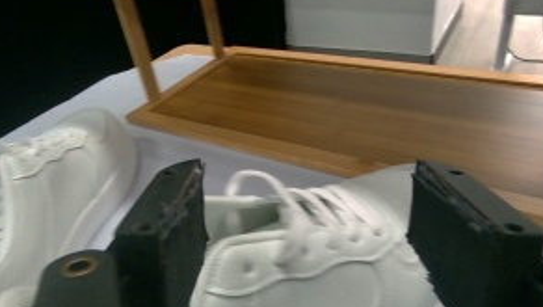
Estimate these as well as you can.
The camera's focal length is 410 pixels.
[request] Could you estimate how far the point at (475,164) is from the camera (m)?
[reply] Estimated at 0.341 m.
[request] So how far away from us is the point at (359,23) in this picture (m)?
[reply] 1.925 m.
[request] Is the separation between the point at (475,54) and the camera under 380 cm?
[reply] yes
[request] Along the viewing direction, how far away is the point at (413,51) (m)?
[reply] I'd say 1.874 m.
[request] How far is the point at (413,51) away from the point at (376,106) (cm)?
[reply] approx 159.2 cm
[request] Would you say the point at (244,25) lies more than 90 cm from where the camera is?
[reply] yes
